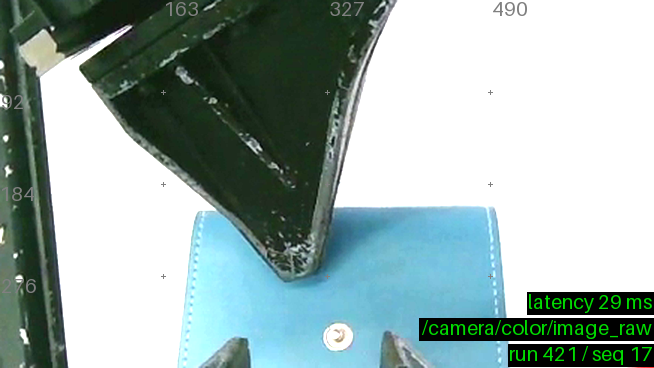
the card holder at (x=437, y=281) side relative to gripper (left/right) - Right.
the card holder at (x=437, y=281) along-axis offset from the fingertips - 0.039 m.
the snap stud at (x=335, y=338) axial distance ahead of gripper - 0.023 m.
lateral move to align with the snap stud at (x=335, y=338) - Right 0.005 m.
